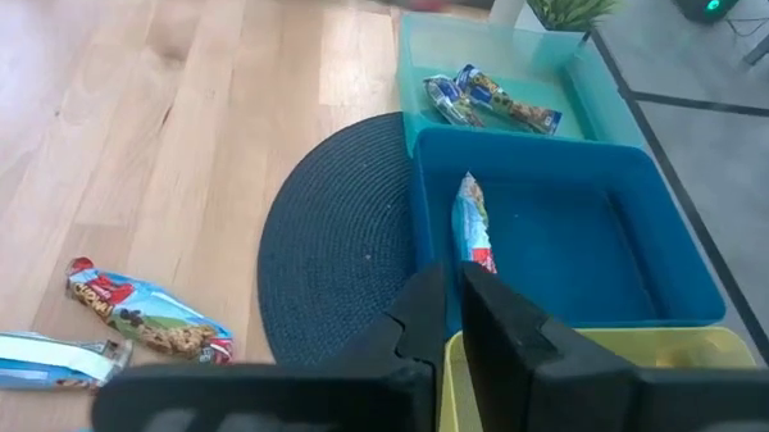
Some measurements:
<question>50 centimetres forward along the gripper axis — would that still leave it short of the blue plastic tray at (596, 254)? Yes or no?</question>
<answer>No</answer>
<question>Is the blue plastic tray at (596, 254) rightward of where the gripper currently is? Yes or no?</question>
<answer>Yes</answer>
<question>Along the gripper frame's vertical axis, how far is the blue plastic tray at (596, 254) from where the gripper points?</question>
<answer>14.1 centimetres down</answer>
